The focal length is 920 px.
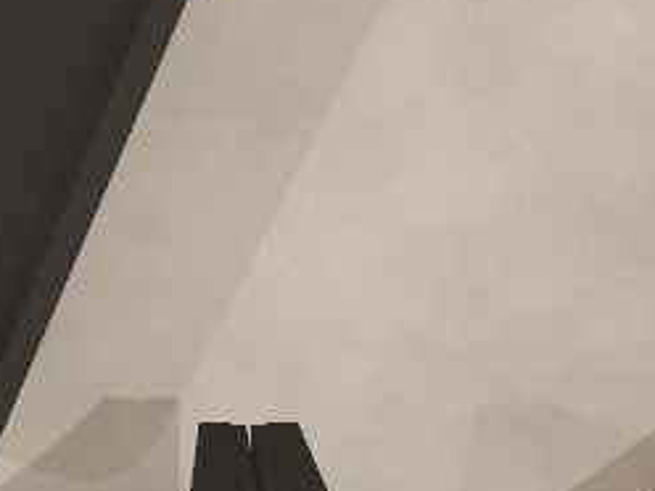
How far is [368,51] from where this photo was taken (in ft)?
0.545

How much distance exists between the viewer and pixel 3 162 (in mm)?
161

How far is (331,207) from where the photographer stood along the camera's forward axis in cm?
17.6

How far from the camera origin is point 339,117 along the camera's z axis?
6.69 inches

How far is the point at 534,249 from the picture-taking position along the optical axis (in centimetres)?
18.5

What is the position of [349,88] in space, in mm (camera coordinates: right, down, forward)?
(3, -28, 168)

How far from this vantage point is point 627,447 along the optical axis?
0.204m

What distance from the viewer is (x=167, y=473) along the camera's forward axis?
19.4 centimetres

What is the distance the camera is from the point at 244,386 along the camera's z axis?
188mm

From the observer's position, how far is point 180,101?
16.5cm
